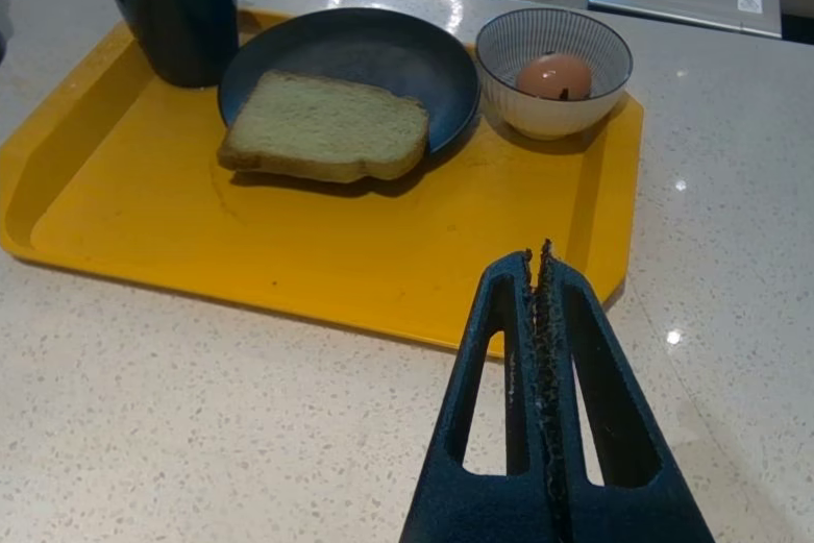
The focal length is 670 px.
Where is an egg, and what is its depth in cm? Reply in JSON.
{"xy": [553, 76], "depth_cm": 49.9}
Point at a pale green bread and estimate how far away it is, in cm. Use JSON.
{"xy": [322, 128], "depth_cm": 47.0}
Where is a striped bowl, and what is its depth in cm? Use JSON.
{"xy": [535, 31], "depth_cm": 51.7}
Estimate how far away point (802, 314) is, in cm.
43.4
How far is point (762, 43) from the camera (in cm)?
61.2
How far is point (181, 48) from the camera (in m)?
0.504
